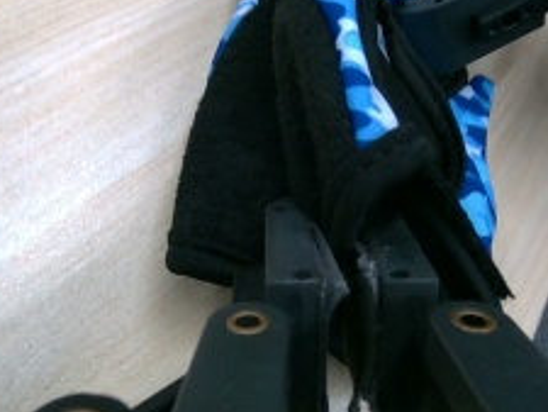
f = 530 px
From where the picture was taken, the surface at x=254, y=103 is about 0.12m away.
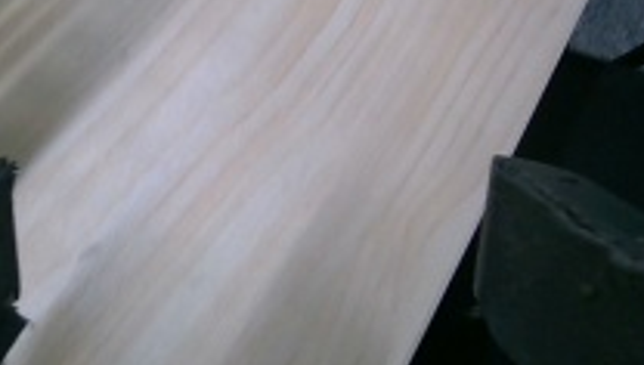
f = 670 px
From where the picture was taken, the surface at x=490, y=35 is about 0.16m away.
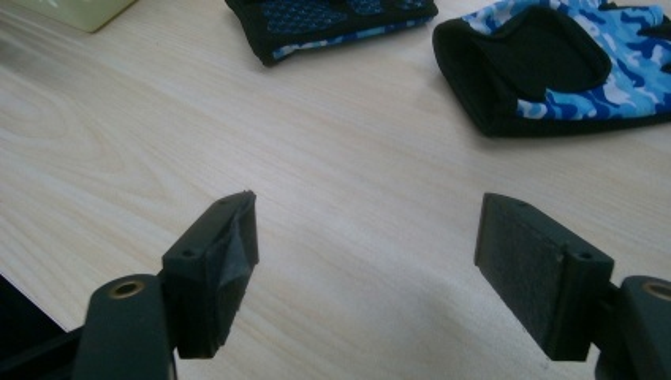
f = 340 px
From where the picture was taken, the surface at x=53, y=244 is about 0.15m away.
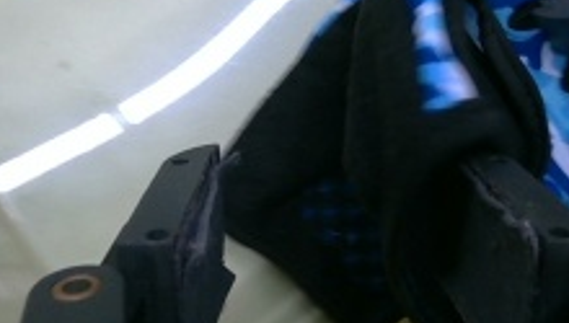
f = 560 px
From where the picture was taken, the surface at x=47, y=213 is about 0.15m away.
